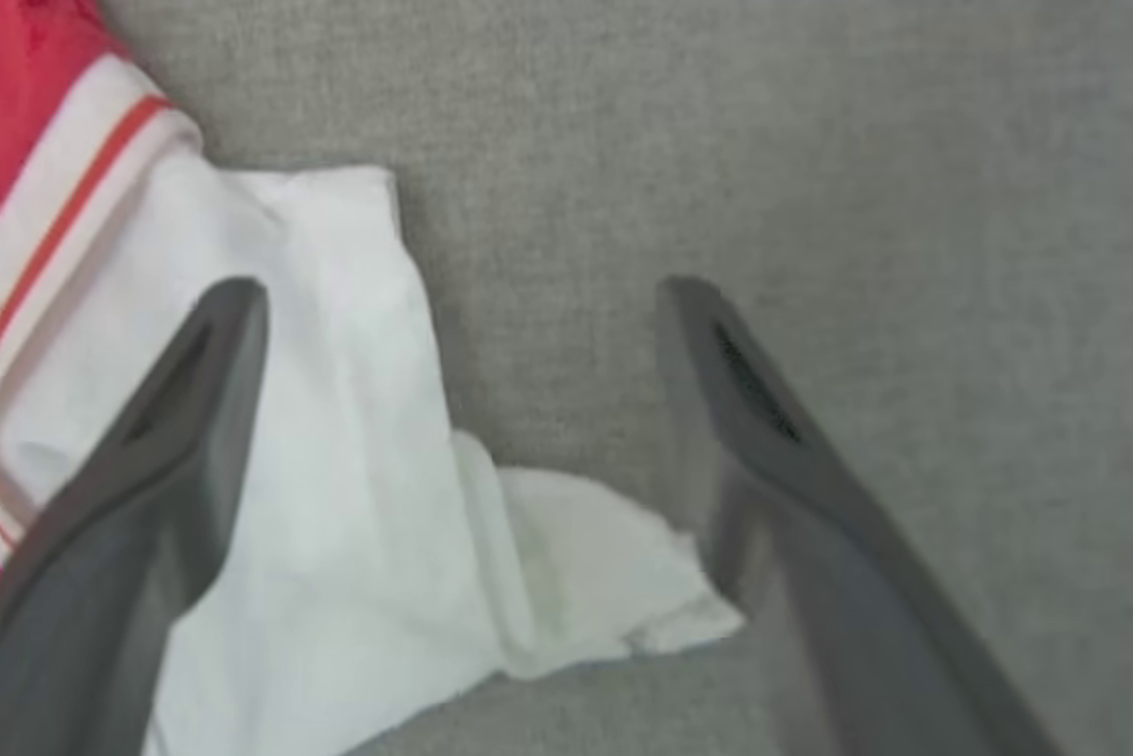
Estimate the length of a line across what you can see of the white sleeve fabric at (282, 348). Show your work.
Physical size ≈ 10.0 cm
Opposite edges: (197, 153), (436, 702)
Size in pixels = sqrt((436 - 197)^2 + (702 - 153)^2) = 599 px
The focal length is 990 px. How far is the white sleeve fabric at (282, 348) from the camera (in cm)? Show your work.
Depth = focal length * physical size / size in pixels = 990 * 10.0 / 599 = 16.5 cm
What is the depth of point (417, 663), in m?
0.165
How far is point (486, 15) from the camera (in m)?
0.172
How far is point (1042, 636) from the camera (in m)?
0.154
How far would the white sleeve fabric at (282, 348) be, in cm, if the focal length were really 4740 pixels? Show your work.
Depth = focal length * physical size / size in pixels = 4740 * 10.0 / 599 = 79.1 cm
